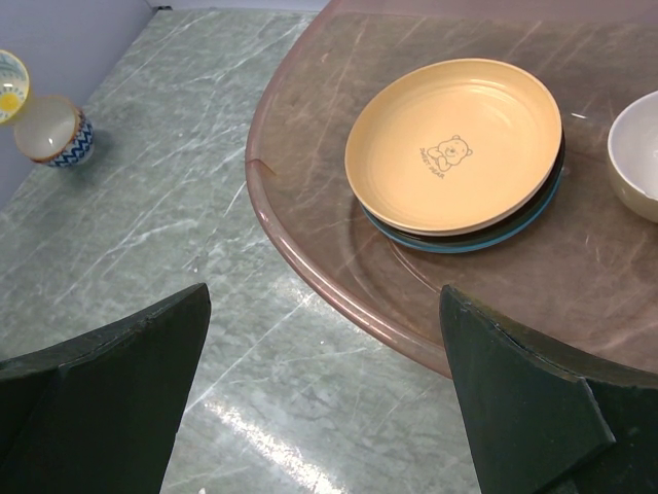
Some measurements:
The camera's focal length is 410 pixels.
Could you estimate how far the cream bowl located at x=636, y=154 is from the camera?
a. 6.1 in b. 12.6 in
b.
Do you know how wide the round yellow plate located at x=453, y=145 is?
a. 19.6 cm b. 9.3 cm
a.
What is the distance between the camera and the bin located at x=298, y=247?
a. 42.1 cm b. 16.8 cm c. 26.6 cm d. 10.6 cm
c.
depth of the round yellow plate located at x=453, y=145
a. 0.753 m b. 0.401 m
b.
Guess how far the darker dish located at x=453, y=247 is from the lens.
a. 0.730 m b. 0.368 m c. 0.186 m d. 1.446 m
b.
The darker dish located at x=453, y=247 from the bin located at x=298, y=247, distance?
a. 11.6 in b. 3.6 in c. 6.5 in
c.
